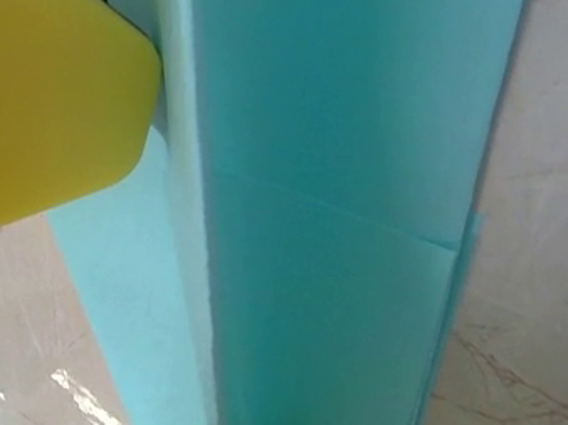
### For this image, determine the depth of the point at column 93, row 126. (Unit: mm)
~65mm

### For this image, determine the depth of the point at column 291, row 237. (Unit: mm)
~87mm

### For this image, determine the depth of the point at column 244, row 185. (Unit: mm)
~89mm

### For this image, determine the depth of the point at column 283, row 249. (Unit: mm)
~88mm

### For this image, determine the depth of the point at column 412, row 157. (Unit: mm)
~79mm

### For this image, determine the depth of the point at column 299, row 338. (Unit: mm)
~87mm

